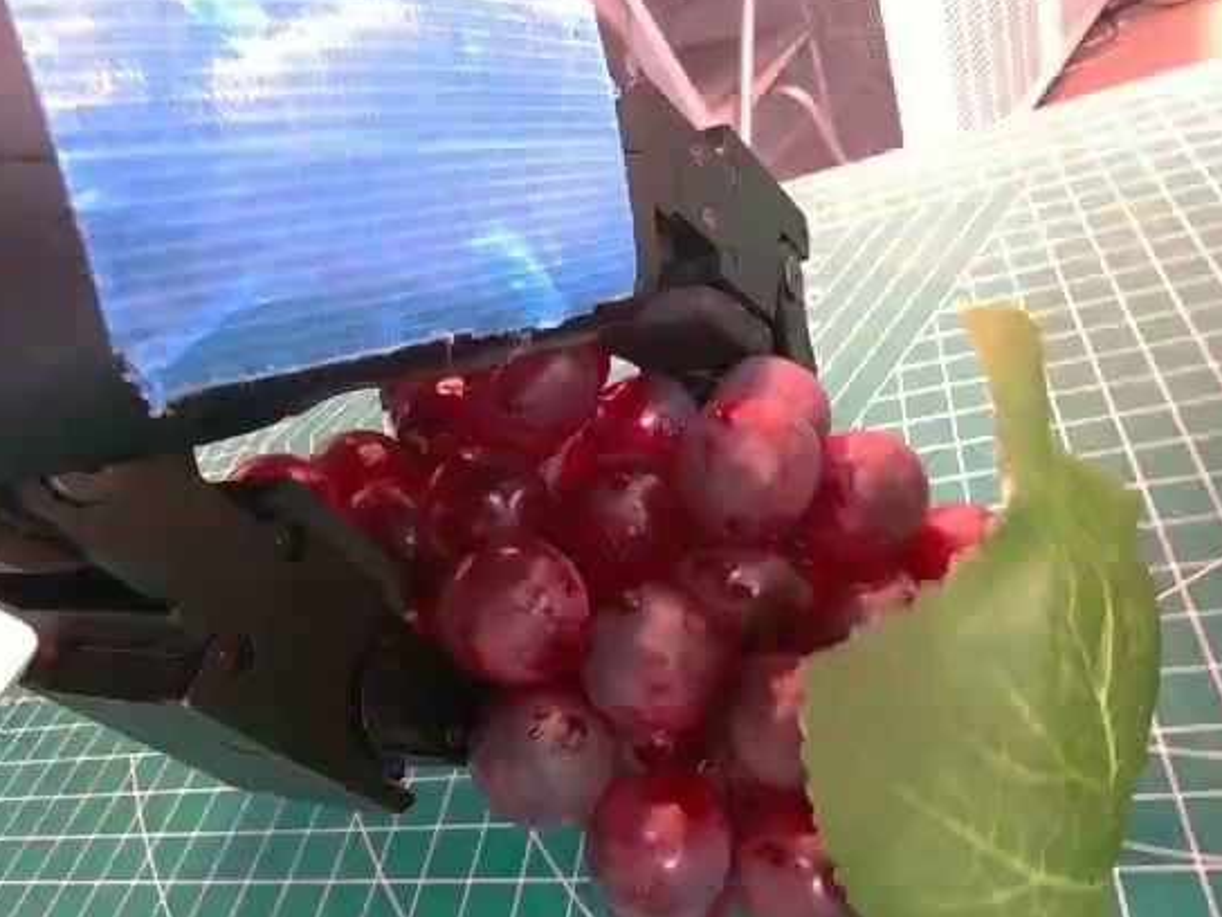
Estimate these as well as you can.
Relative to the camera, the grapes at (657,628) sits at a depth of 11 centimeters.
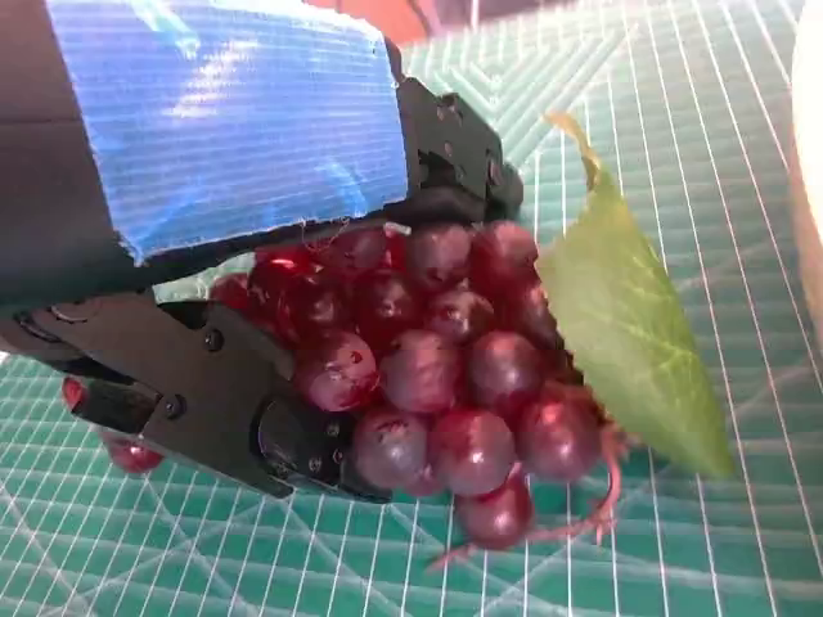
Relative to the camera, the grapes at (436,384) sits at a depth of 10 centimeters.
